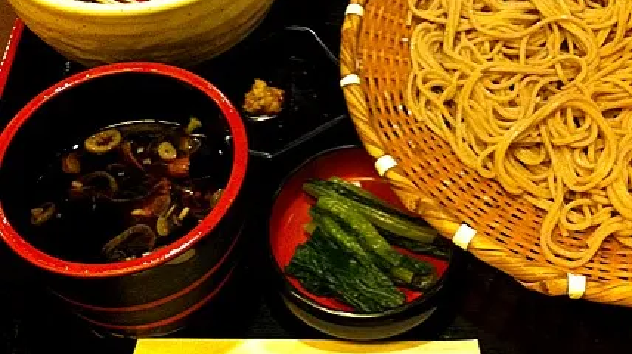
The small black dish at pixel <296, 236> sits 58cm from the camera.
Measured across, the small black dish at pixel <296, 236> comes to 9cm.
